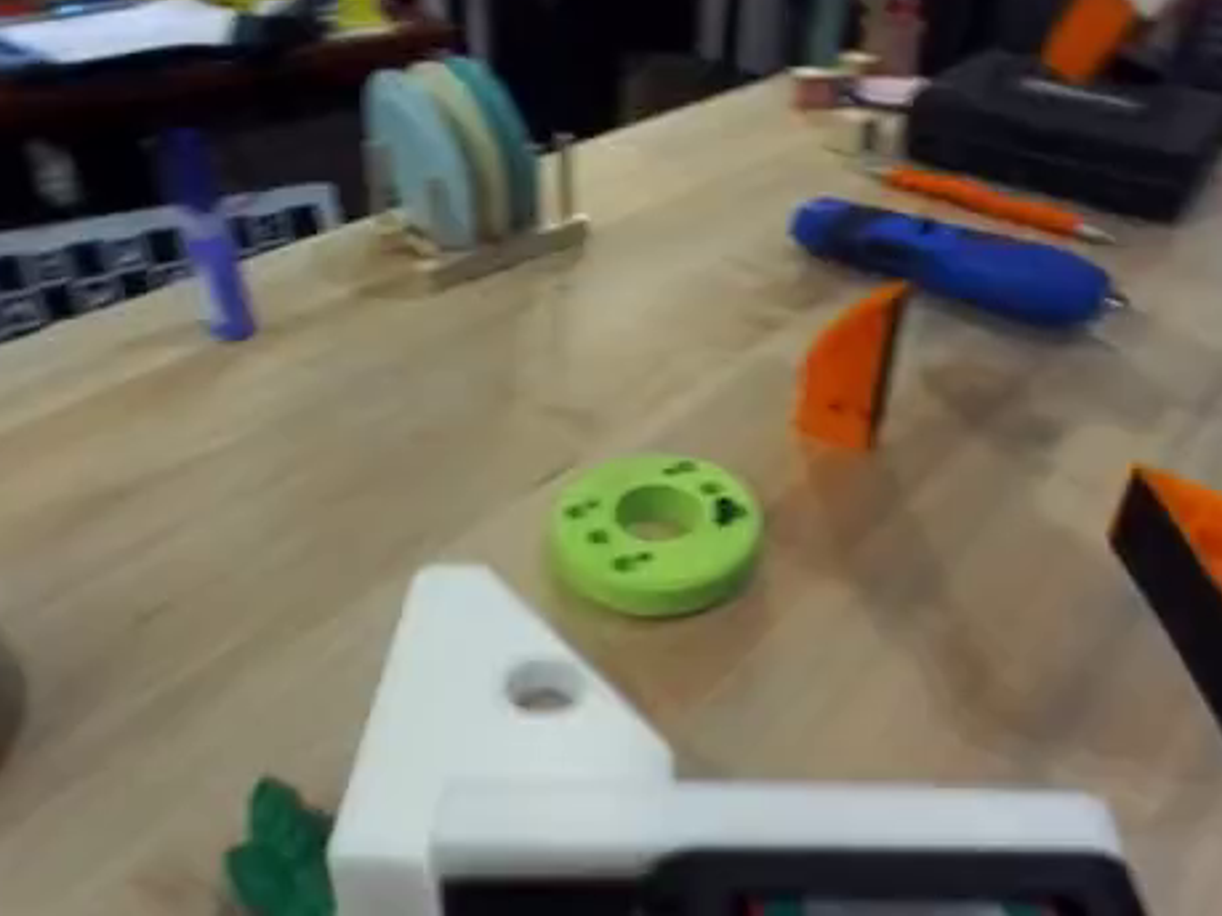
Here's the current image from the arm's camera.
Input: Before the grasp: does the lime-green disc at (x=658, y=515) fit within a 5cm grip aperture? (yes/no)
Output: no
